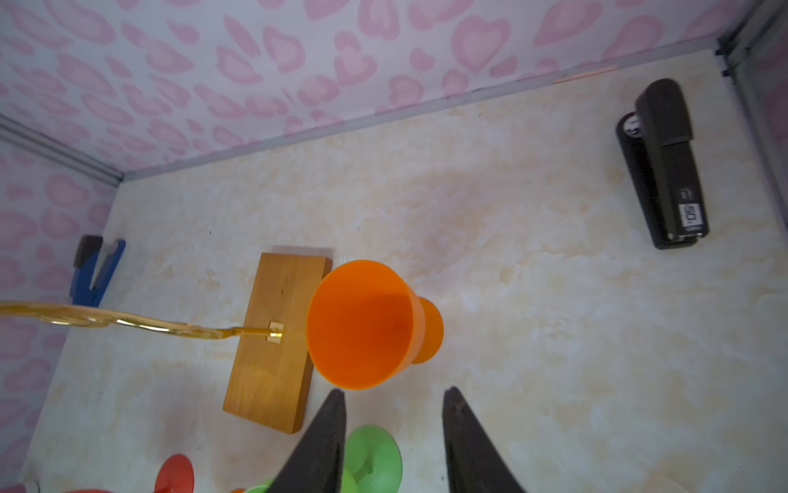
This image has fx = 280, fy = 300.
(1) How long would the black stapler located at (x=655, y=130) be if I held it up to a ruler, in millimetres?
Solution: ~149 mm
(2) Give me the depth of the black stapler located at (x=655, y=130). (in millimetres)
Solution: ~266 mm
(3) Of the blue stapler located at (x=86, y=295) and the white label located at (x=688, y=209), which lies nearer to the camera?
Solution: The white label
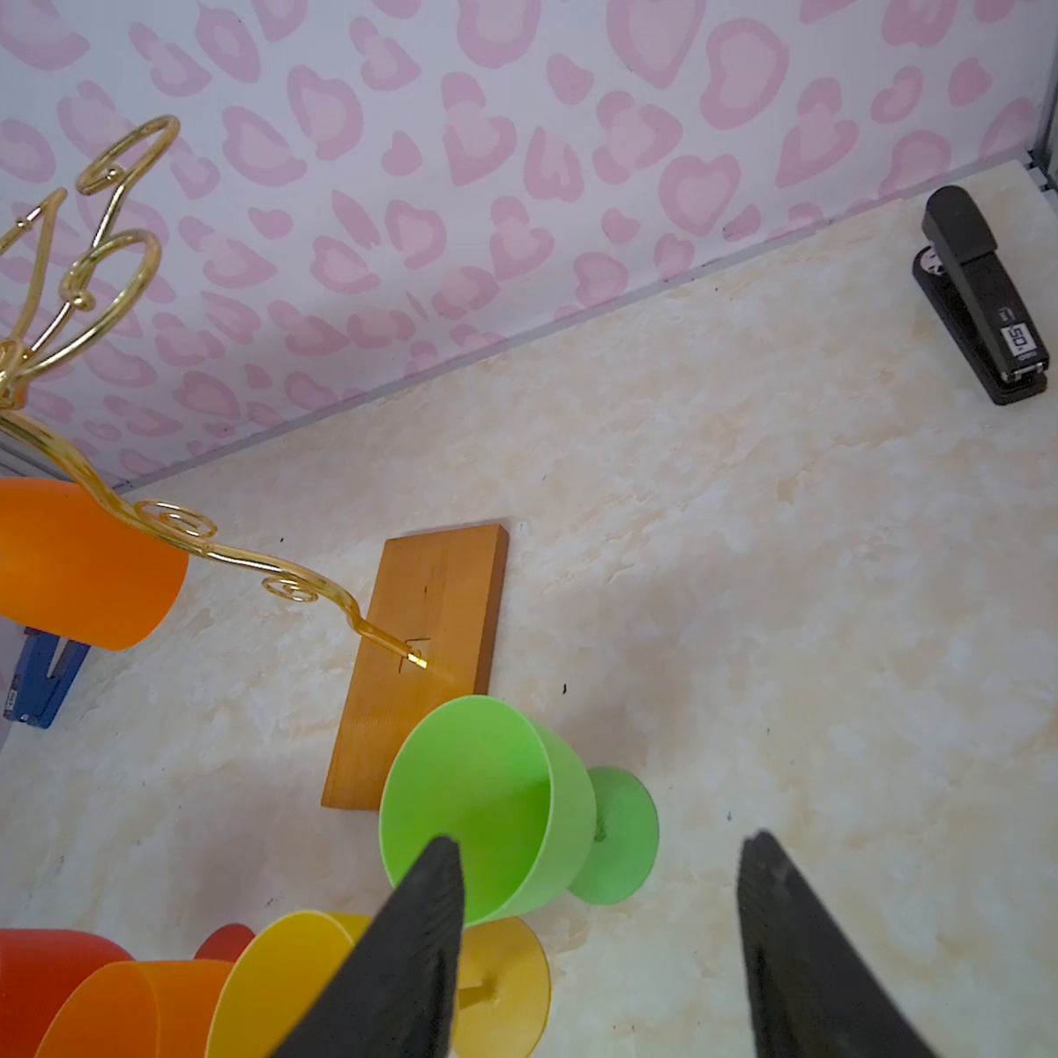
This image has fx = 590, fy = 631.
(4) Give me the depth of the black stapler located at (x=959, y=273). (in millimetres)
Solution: ~413 mm
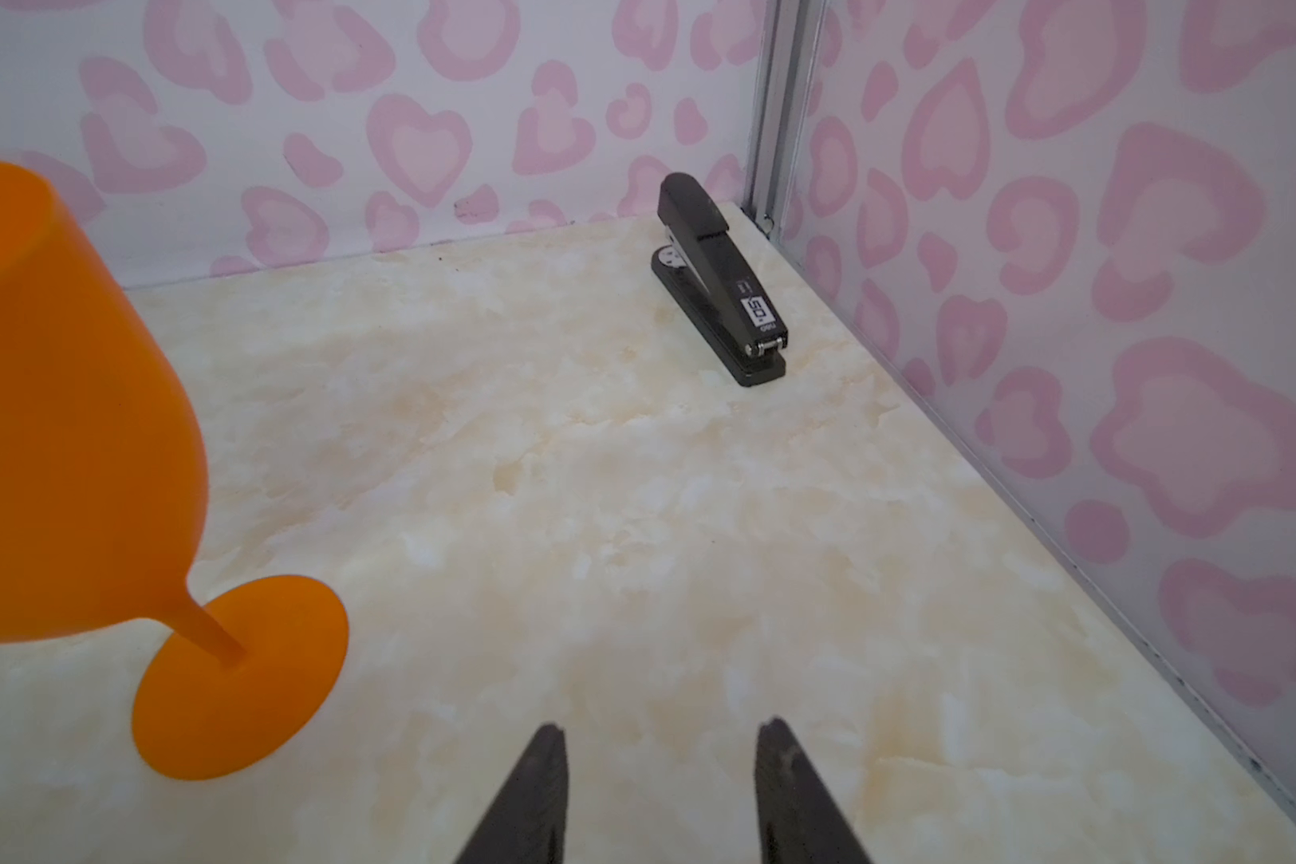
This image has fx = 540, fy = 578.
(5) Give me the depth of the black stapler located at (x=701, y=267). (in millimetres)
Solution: ~344 mm
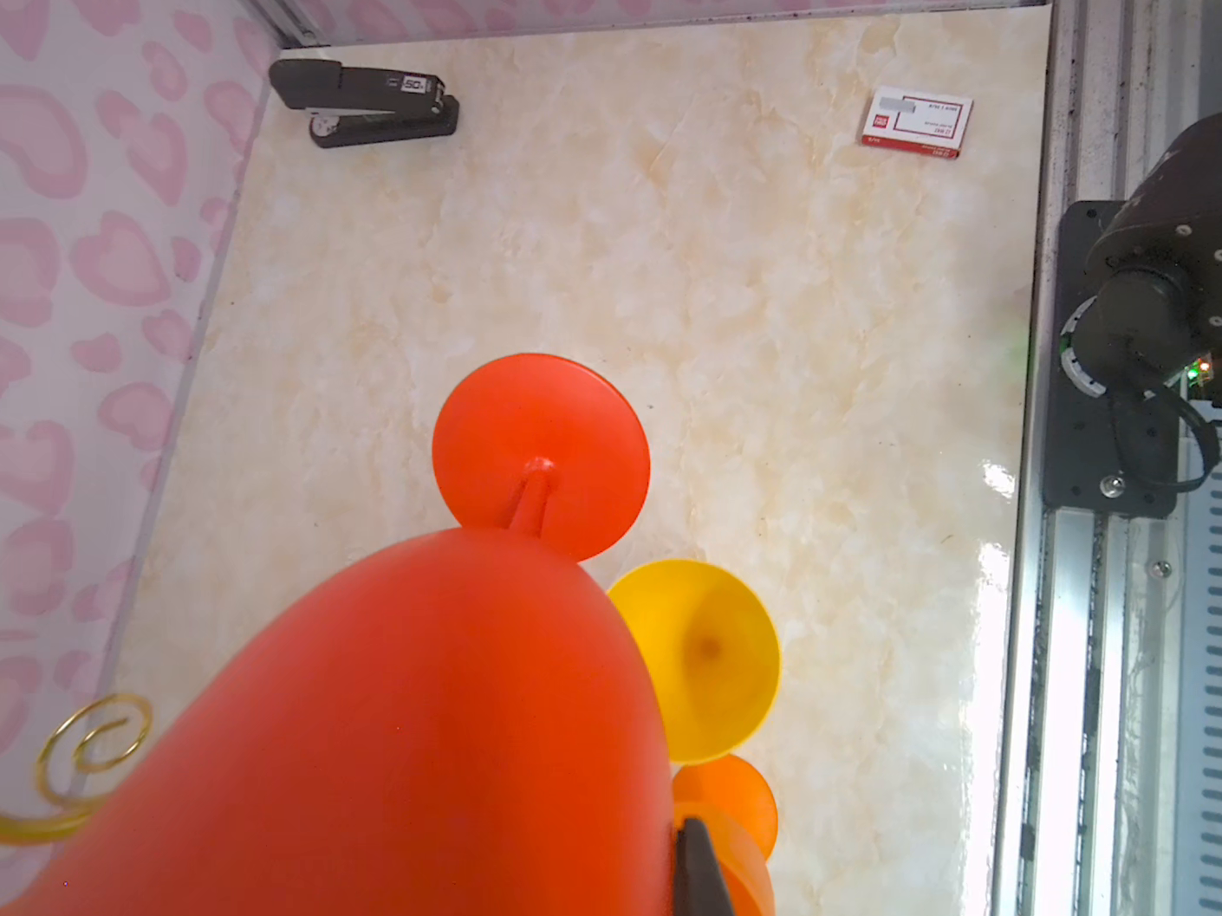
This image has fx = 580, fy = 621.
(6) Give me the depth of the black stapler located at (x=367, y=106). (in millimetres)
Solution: ~505 mm
